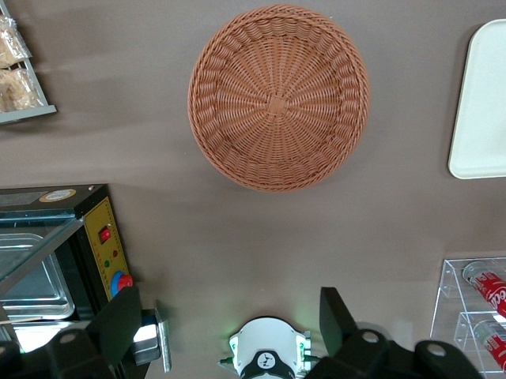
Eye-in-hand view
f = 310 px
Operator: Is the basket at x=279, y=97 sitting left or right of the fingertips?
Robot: Right
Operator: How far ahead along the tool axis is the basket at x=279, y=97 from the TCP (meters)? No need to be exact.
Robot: Approx. 0.40m
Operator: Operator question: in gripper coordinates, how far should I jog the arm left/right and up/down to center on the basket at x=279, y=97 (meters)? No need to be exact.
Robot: 0.06m to the right and 0.16m up
